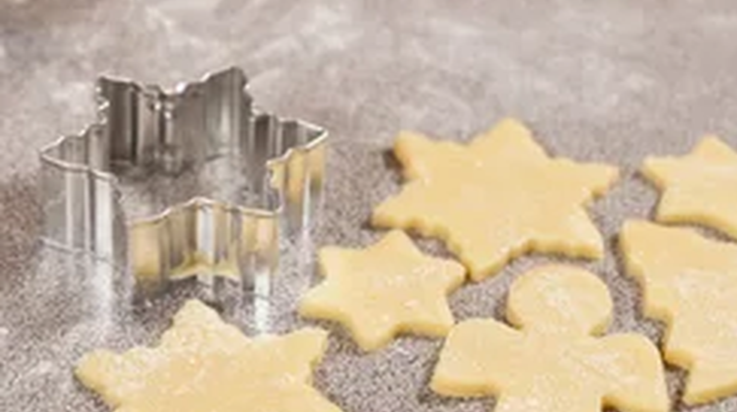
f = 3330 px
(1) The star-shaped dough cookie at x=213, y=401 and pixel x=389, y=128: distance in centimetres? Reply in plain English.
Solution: Straight-line distance, the star-shaped dough cookie at x=213, y=401 to pixel x=389, y=128: 10.8 cm.
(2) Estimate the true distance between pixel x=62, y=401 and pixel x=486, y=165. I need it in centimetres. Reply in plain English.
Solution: The segment joining pixel x=62, y=401 and pixel x=486, y=165 has a length of 11.6 cm.
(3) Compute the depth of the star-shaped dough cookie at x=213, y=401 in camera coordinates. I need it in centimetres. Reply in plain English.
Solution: The estimated depth of the star-shaped dough cookie at x=213, y=401 from the camera is 64.2 cm.
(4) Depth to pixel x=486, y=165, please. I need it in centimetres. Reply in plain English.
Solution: The camera is separated from pixel x=486, y=165 by 71.3 cm.
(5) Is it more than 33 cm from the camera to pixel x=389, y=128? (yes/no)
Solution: yes
